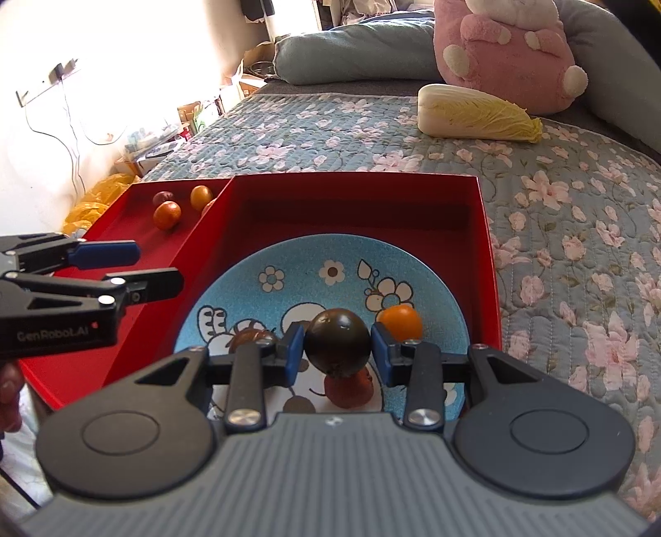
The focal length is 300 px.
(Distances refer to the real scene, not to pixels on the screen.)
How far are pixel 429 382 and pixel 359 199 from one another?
0.23 m

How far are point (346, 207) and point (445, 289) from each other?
12.9 centimetres

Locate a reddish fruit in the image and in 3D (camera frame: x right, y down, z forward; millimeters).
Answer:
(349, 388), at (8, 75, 159)

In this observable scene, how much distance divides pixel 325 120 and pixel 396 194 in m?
0.33

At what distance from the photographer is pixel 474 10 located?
0.40m

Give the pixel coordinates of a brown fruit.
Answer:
(248, 340)

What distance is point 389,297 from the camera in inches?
9.20

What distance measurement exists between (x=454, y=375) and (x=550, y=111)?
600 mm

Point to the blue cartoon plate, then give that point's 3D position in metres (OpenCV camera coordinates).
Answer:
[322, 264], at (-0.011, 0.009, 0.259)

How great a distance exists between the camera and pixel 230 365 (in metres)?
0.09

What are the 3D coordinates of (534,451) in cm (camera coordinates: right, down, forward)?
(3.8, 3.7, 4.0)

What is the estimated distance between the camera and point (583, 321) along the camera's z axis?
0.19 m

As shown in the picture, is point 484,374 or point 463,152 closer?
point 484,374

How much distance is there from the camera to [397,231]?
285mm

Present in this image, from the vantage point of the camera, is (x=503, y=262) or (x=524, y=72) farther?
(x=524, y=72)

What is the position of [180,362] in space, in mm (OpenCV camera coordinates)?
(-45, 31, 77)

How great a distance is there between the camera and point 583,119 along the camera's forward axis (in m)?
0.43

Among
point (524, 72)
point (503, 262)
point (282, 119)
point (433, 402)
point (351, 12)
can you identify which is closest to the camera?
point (433, 402)

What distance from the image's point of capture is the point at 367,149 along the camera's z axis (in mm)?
424

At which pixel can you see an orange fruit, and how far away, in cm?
(400,323), 19.0 cm

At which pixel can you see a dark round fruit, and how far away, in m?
(337, 342), 0.132 m

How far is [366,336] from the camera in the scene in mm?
137
